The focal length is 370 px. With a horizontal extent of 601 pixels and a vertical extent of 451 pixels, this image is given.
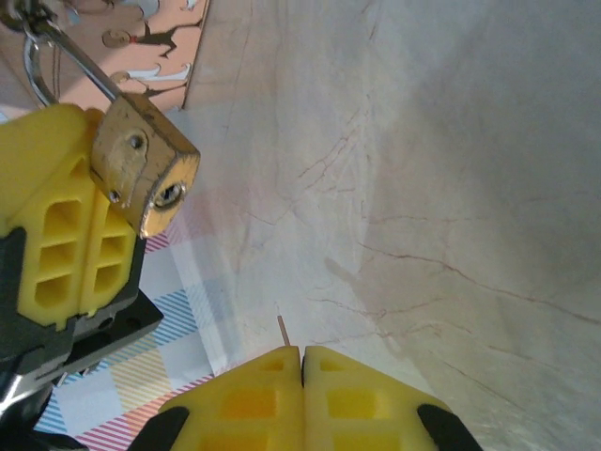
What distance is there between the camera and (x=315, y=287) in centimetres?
12.9

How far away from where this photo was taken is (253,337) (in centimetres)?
25.1

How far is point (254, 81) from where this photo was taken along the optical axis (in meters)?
0.12

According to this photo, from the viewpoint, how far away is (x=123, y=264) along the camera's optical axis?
0.13m

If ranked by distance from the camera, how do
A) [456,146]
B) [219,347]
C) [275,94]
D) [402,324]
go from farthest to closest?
[219,347], [275,94], [402,324], [456,146]

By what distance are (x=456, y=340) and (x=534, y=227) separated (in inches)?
1.23

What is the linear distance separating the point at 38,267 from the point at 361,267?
0.09 m

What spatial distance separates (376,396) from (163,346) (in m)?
0.70

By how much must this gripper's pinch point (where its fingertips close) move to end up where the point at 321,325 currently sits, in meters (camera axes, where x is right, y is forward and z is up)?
(0.008, 0.042, -0.001)

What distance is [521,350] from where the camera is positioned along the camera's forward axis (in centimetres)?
6.1

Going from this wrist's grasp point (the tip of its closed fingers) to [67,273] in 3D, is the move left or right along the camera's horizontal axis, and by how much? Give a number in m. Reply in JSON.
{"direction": "left", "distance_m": 0.070}

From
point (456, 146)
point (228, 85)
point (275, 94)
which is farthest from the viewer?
point (228, 85)

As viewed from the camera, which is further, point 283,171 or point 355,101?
point 283,171

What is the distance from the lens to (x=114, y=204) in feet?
0.33

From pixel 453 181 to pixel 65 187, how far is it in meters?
0.10

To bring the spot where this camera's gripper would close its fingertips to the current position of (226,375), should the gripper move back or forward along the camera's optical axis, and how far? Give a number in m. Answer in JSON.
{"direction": "back", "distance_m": 0.018}

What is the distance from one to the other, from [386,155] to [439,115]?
0.02m

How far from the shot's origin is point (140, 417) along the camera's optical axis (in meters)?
0.66

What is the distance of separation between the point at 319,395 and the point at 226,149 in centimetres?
13.2

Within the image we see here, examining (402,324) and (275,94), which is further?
(275,94)

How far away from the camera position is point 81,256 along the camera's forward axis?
0.363 ft

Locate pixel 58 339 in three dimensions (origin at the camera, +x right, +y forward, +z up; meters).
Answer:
(-0.074, 0.113, -0.035)

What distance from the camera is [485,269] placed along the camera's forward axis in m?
0.06

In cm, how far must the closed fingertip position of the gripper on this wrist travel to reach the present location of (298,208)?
5.1

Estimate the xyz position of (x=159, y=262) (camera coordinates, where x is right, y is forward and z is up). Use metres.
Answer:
(-0.264, 0.710, -0.069)

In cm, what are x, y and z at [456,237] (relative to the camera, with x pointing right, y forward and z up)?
(2.9, 6.6, -0.2)

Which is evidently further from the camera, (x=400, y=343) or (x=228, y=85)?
(x=228, y=85)
